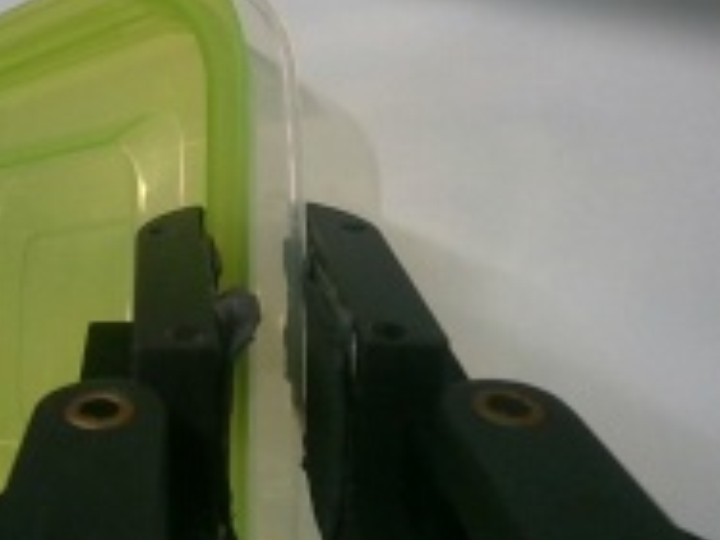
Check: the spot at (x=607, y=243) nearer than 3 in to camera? Nope
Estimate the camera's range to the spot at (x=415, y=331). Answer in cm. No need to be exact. Close to 8 cm.
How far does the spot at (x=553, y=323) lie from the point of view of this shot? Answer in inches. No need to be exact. Approximately 6 in.
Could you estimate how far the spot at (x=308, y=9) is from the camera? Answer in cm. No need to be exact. 22 cm.
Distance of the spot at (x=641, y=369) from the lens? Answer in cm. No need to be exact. It's about 15 cm away.
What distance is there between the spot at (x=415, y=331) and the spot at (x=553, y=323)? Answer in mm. My estimate is 81 mm.
